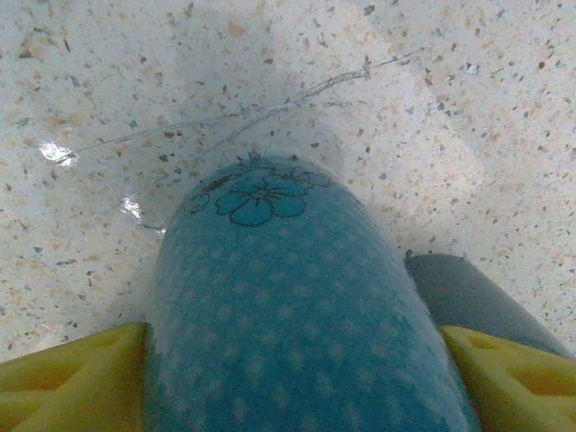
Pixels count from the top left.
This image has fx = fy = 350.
* **lens-to-point 98,216 distance:** 4.9 in
* **farther from lens, the blue dotted mug at 288,306 or point 29,67:** Point 29,67
* **greater camera distance (point 136,243, point 208,202):** Point 136,243
